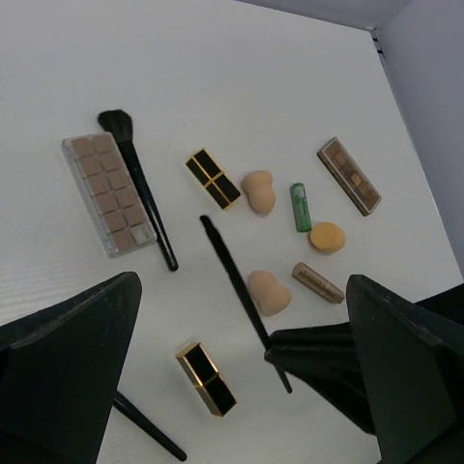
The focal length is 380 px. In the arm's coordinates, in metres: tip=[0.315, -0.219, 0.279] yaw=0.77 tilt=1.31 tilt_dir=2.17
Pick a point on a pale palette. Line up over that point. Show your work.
Pale palette: pixel (106, 193)
Going straight down, the gripper lands at: (103, 341)
Gap right in the image ≈ -0.021 m
Gap up in the image ≈ 0.143 m
Image right, in the arm's axes = (cos(yaw), sin(yaw)) = (cos(0.77), sin(0.77)) = (0.718, 0.696)
Image up, in the arm's axes = (-sin(yaw), cos(yaw)) = (-0.696, 0.718)
Move = gap right × image right + gap up × image up = -0.021 × (0.718, 0.696) + 0.143 × (-0.696, 0.718) = (-0.115, 0.088) m
Target = tip + move = (0.315, -0.219) + (-0.115, 0.088) = (0.200, -0.131) m
Distance to move = √((-0.115)² + 0.088²) = 0.145 m
Already lined up (within 0.02 m)? 0.145 ≥ 0.02, so no
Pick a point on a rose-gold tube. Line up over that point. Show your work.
Rose-gold tube: pixel (317, 281)
Going straight down, the gripper lands at: (103, 341)
Gap right in the image ≈ 0.246 m
Gap up in the image ≈ 0.089 m
Image right, in the arm's axes = (cos(yaw), sin(yaw)) = (cos(0.77), sin(0.77)) = (0.718, 0.696)
Image up, in the arm's axes = (-sin(yaw), cos(yaw)) = (-0.696, 0.718)
Move = gap right × image right + gap up × image up = 0.246 × (0.718, 0.696) + 0.089 × (-0.696, 0.718) = (0.115, 0.235) m
Target = tip + move = (0.315, -0.219) + (0.115, 0.235) = (0.430, 0.016) m
Distance to move = √(0.115² + 0.235²) = 0.262 m
Already lined up (within 0.02 m)? 0.262 ≥ 0.02, so no
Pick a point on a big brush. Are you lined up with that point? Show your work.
Big brush: pixel (141, 182)
Going straight down, the gripper lands at: (103, 341)
Gap right in the image ≈ 0.012 m
Gap up in the image ≈ 0.166 m
Image right, in the arm's axes = (cos(yaw), sin(yaw)) = (cos(0.77), sin(0.77)) = (0.718, 0.696)
Image up, in the arm's axes = (-sin(yaw), cos(yaw)) = (-0.696, 0.718)
Move = gap right × image right + gap up × image up = 0.012 × (0.718, 0.696) + 0.166 × (-0.696, 0.718) = (-0.107, 0.128) m
Target = tip + move = (0.315, -0.219) + (-0.107, 0.128) = (0.208, -0.091) m
Distance to move = √((-0.107)² + 0.128²) = 0.167 m
Lined up (within 0.02 m)? 0.167 ≥ 0.02, so no
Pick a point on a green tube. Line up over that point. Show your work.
Green tube: pixel (300, 207)
Going straight down, the gripper lands at: (103, 341)
Gap right in the image ≈ 0.223 m
Gap up in the image ≈ 0.189 m
Image right, in the arm's axes = (cos(yaw), sin(yaw)) = (cos(0.77), sin(0.77)) = (0.718, 0.696)
Image up, in the arm's axes = (-sin(yaw), cos(yaw)) = (-0.696, 0.718)
Move = gap right × image right + gap up × image up = 0.223 × (0.718, 0.696) + 0.189 × (-0.696, 0.718) = (0.029, 0.291) m
Target = tip + move = (0.315, -0.219) + (0.029, 0.291) = (0.344, 0.072) m
Distance to move = √(0.029² + 0.291²) = 0.292 m
Already lined up (within 0.02 m)? 0.292 ≥ 0.02, so no
